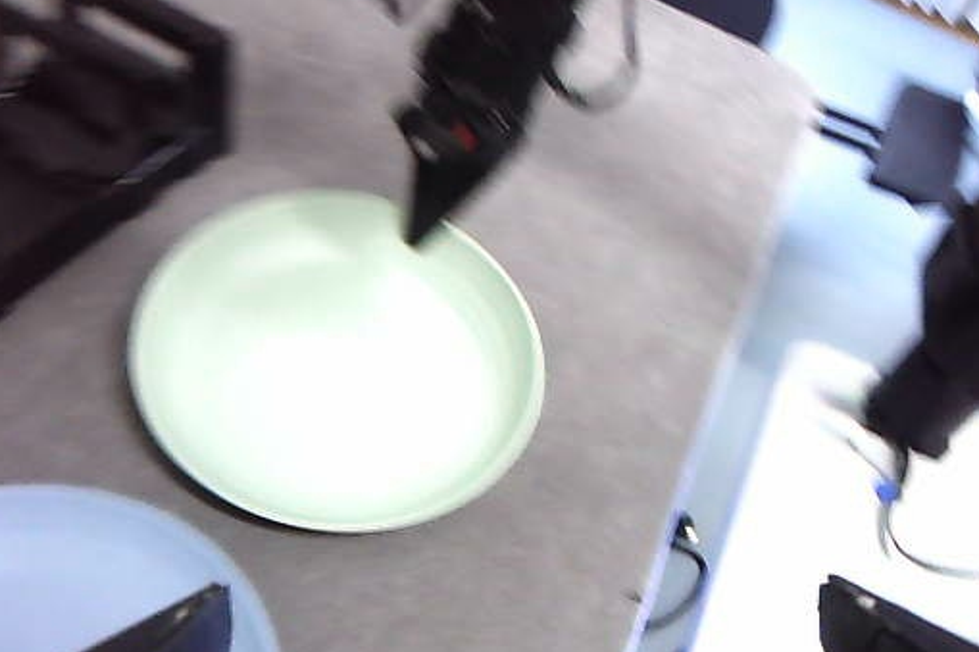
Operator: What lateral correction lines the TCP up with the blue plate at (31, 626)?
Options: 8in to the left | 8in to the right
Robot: 8in to the left
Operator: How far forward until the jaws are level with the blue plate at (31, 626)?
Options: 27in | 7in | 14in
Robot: 7in
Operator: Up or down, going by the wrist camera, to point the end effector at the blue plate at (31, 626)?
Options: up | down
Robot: down
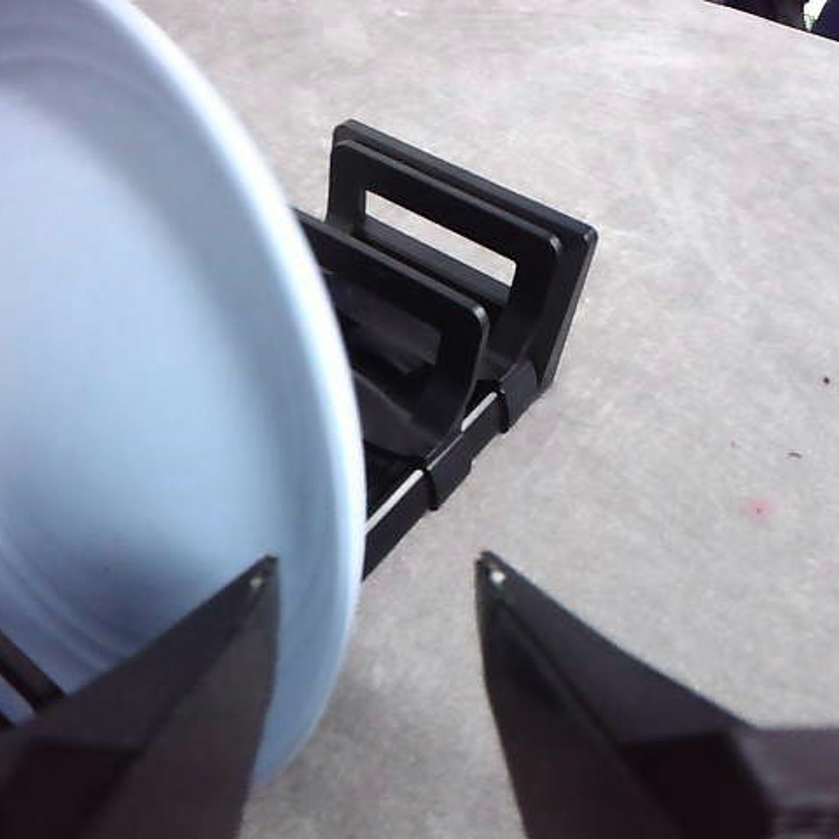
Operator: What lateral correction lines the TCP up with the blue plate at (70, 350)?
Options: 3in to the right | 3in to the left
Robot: 3in to the left
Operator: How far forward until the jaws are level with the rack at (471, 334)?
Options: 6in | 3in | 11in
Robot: 6in
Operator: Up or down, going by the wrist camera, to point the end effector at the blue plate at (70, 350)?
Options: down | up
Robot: up
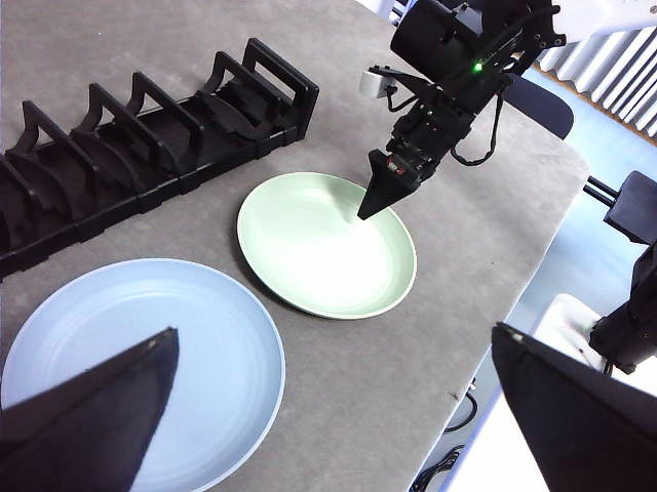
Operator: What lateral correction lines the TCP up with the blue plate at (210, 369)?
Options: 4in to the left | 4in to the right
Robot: 4in to the left
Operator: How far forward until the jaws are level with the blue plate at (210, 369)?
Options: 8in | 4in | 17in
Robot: 8in
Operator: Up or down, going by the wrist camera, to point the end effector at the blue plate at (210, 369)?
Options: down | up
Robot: down
